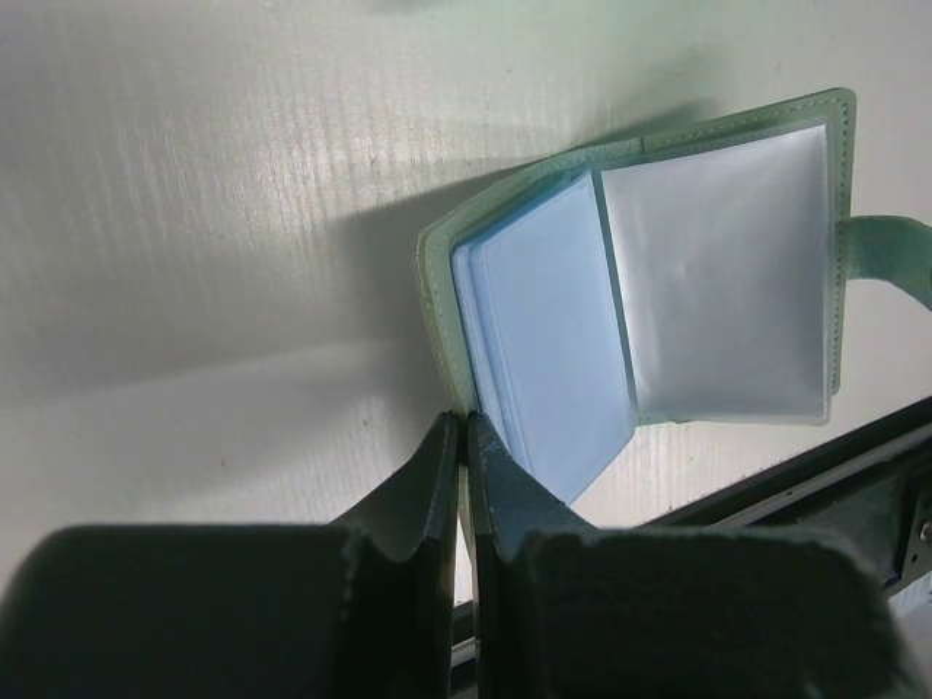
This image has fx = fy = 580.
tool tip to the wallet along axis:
5.2 cm
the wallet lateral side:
right
